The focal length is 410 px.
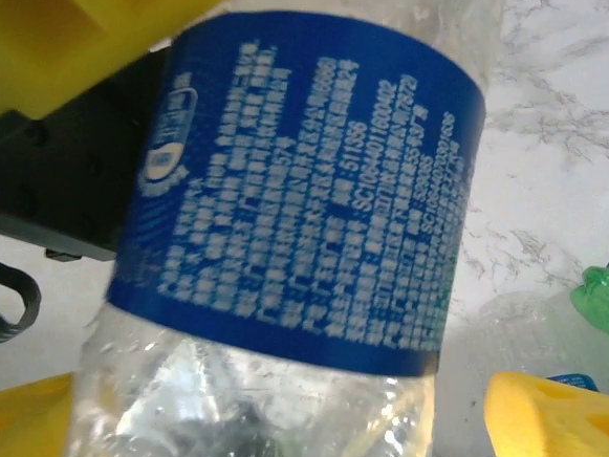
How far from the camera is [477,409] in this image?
0.379 m

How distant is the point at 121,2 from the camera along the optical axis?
0.045 metres

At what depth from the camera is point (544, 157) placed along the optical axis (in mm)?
445

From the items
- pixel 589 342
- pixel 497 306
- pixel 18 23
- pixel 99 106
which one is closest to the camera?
pixel 18 23

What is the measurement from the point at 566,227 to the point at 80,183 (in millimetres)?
434

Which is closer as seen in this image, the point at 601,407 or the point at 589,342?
the point at 601,407

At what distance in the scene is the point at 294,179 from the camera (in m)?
0.056

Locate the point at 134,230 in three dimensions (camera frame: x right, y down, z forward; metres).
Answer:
(-0.027, 0.000, 0.064)

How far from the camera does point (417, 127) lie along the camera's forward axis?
6.1 centimetres

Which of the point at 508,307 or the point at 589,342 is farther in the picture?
the point at 508,307

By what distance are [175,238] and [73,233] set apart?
0.140ft

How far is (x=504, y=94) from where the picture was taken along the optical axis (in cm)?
51.4

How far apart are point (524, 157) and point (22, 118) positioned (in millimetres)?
499

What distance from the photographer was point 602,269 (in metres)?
0.325

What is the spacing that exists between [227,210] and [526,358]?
15.66 inches

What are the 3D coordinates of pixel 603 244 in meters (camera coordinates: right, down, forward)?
(0.271, 0.015, 0.374)

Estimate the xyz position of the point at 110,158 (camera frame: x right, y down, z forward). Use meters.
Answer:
(-0.048, -0.017, 0.101)

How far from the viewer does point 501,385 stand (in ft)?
0.284

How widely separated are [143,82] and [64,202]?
4.8 centimetres

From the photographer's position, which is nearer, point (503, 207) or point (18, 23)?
point (18, 23)

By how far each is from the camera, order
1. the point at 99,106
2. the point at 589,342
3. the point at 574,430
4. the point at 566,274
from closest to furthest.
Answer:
the point at 574,430 < the point at 99,106 < the point at 589,342 < the point at 566,274

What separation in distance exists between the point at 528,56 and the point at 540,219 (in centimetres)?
23.1

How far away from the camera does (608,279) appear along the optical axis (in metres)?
0.315
